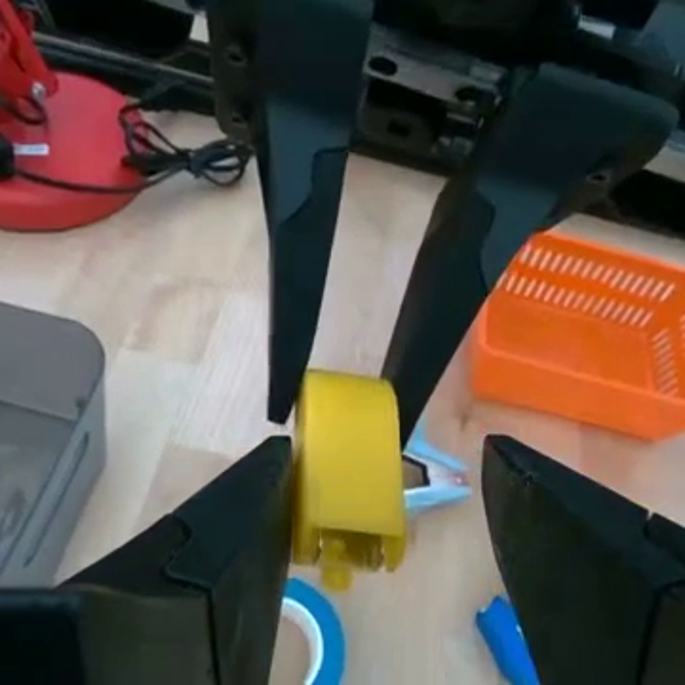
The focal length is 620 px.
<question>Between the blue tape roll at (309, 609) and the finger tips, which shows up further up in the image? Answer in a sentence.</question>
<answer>In the image, the finger tips appear further up.</answer>
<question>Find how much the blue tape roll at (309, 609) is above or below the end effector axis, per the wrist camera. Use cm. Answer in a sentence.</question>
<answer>The gripper's vertical error to the blue tape roll at (309, 609), expressed in its own frame, is 14.4 cm down.</answer>
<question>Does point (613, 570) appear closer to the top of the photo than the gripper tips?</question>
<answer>No.</answer>
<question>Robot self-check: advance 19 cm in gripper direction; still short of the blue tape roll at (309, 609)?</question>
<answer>no</answer>
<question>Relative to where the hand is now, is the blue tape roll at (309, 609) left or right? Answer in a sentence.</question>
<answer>Relative to the end effector, the blue tape roll at (309, 609) falls on the left.</answer>
